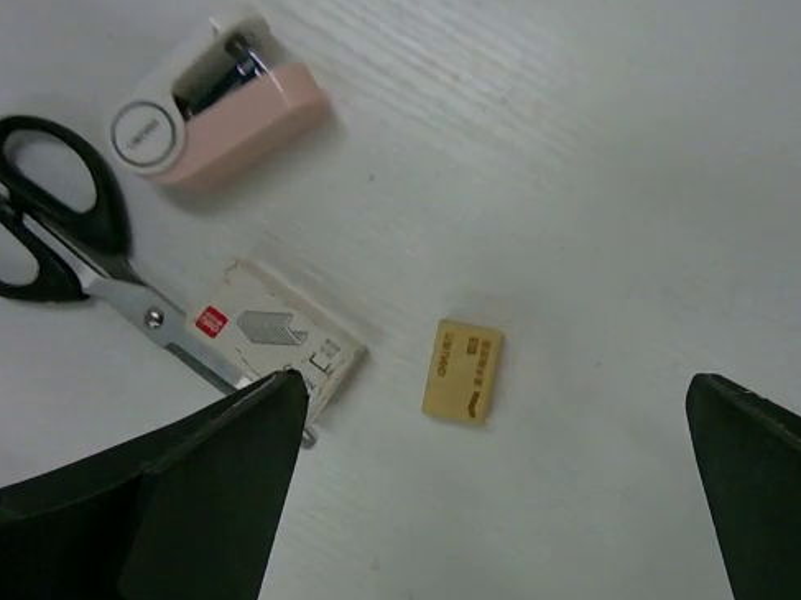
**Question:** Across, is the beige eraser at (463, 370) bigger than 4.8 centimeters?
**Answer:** no

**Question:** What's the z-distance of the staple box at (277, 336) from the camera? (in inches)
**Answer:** 8.5 inches

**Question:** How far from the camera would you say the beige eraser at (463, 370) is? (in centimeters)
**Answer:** 21.7 centimeters

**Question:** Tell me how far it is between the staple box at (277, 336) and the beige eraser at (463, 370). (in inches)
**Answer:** 2.5 inches

